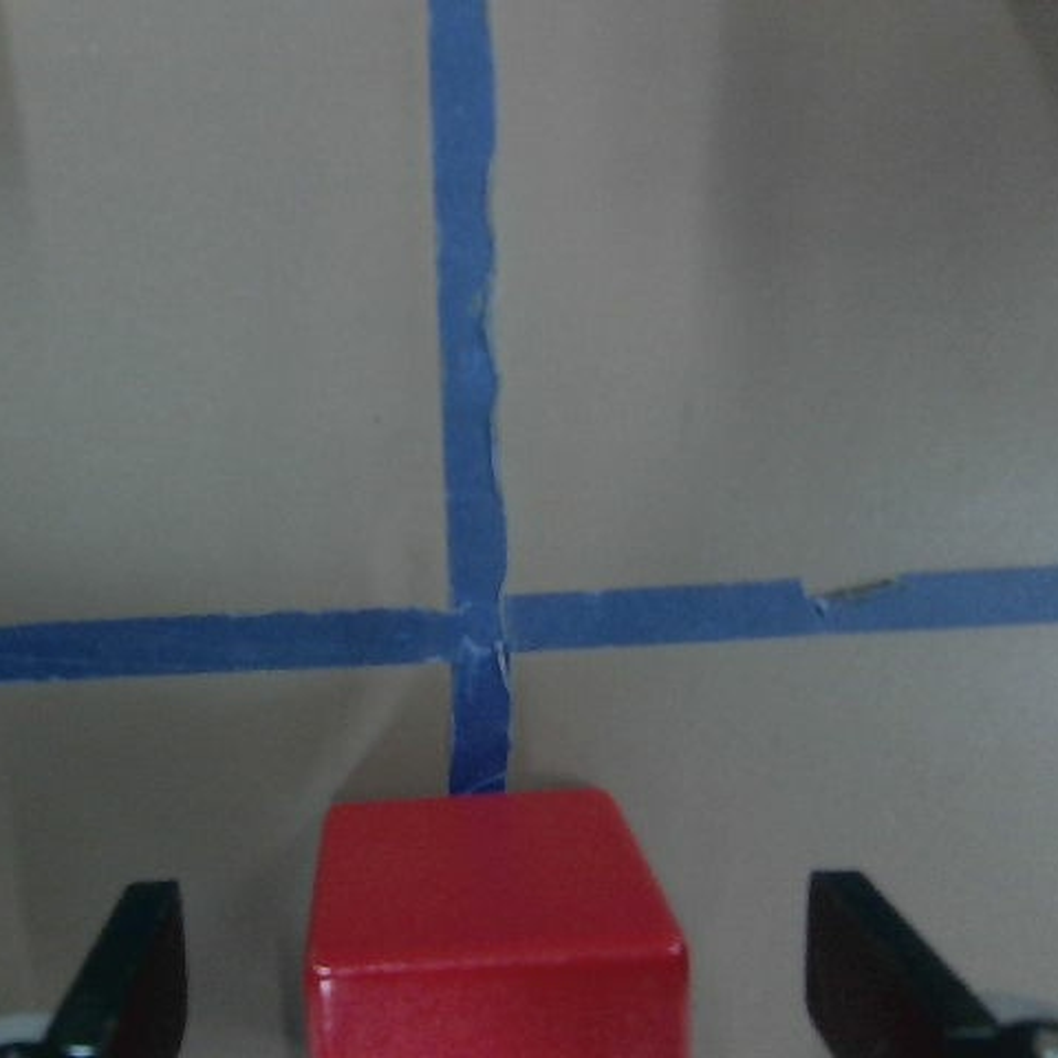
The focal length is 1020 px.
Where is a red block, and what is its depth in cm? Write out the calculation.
Location: (486, 926)
Edge pixels: (311, 924), (675, 924)
Apparent span = 675 − 311 = 364 px
Physical span ≈ 5.6 cm
Distance = focal length × physical span / apparent span = 1020 × 5.6 / 364 = 15.7 cm
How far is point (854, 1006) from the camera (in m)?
0.13
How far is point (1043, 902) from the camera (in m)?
0.20
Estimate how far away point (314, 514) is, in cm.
18.2
